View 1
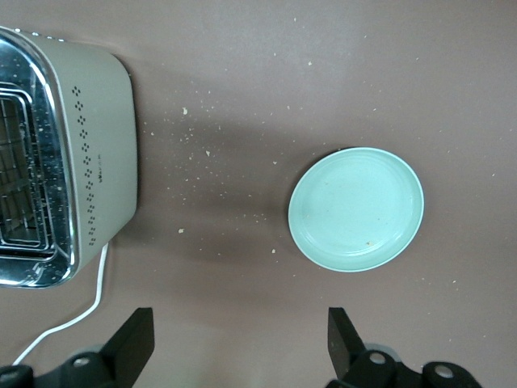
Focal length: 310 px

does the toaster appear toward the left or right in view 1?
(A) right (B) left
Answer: B
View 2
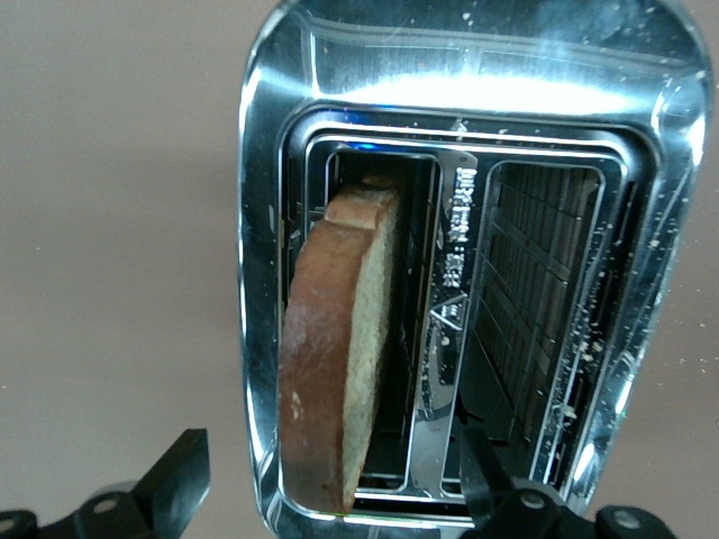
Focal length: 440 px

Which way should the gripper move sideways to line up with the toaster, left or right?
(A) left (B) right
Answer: B
